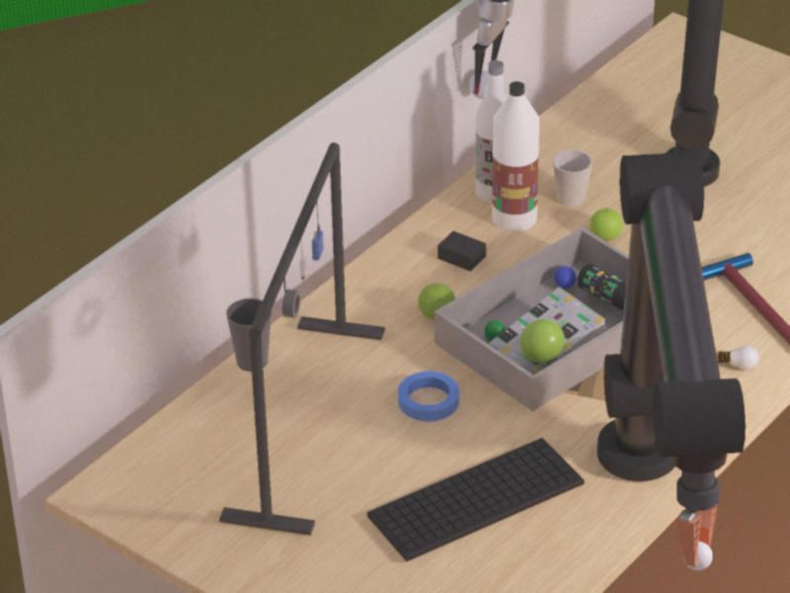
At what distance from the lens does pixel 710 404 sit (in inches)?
137.78

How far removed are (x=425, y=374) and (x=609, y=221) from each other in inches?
21.64

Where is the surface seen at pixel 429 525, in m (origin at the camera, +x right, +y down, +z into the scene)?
(0.057, 0.384, 4.121)

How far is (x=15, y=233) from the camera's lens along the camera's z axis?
5811 mm

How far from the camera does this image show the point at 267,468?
406.7 centimetres

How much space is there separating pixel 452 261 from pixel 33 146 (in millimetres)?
1744

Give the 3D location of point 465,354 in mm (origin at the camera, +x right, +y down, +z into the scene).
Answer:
(128, 105, 4457)

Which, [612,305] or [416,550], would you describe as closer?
[416,550]

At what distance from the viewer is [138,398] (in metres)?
4.420

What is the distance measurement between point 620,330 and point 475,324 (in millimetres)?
285

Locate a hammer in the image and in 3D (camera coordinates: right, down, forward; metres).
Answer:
(748, 290), at (0.661, -0.012, 4.595)

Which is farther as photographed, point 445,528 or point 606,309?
point 606,309

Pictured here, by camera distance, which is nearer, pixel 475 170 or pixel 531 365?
pixel 531 365

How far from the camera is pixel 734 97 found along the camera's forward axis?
514.4 cm

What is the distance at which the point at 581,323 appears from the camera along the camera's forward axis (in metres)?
4.466

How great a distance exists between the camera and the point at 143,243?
167.41 inches

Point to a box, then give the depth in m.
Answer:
(461,250), 4.687 m

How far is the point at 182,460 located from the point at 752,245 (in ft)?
4.003

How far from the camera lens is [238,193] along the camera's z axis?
4426 millimetres
